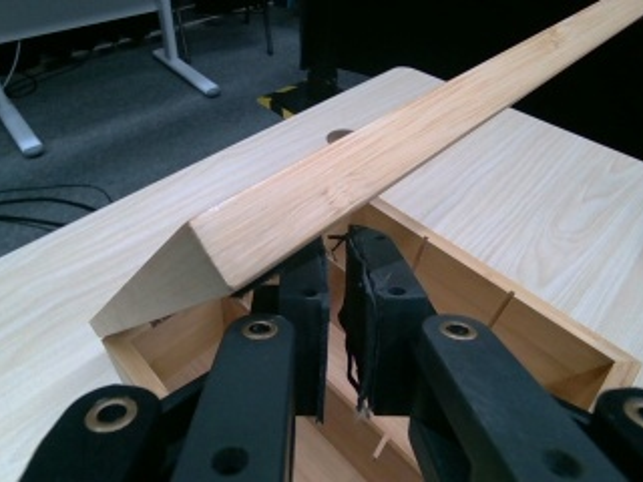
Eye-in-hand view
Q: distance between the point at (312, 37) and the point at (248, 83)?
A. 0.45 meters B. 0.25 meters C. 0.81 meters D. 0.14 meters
A.
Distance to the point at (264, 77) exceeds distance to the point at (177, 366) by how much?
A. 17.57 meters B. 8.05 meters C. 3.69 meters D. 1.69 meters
D.
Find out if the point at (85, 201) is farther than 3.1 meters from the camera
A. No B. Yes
A.
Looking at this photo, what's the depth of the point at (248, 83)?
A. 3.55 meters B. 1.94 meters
B.
